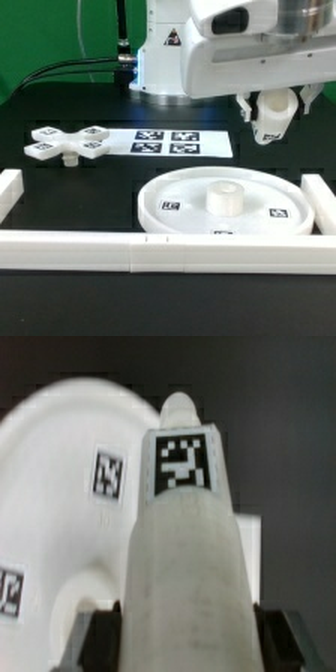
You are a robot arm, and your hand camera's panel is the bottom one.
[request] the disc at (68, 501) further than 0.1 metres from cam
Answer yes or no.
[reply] yes
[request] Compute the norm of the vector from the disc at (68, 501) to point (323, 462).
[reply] 0.217 metres
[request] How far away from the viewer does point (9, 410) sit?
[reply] 0.182 metres
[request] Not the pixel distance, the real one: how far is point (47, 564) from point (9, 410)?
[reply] 0.073 metres
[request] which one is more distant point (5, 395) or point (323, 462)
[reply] point (323, 462)
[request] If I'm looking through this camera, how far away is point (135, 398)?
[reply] 0.175 metres
